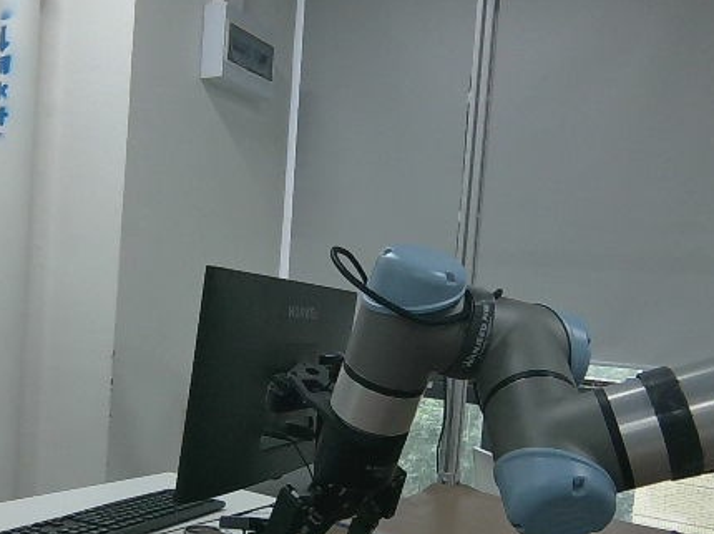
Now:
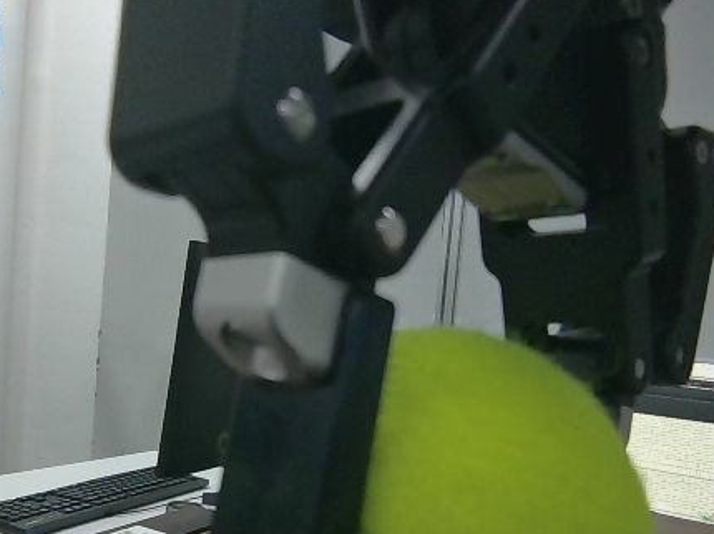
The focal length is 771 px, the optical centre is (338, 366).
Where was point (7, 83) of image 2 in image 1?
[20, 108]
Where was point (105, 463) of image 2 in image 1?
[121, 486]
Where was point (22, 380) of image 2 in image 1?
[36, 402]
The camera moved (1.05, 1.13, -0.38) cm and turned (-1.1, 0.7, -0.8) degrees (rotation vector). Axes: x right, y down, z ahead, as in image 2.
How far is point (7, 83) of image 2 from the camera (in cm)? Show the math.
Match in image 1: (20, 108)
Lens distortion: small
Corrected for the turn = (20, 108) rotated by (1.1, -0.7, 0.8) degrees = (11, 86)
Disparity in x = 11 - 7 = 4 px, too small to triangulate
Estimated depth ~ 234.3 cm
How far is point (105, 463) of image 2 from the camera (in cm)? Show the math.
Match in image 1: (121, 486)
Lens distortion: small
Corrected for the turn = (121, 486) rotated by (1.1, -0.7, 0.8) degrees = (110, 468)
Disparity in x = 110 - 105 = 5 px, too small to triangulate
Estimated depth ~ 162.3 cm
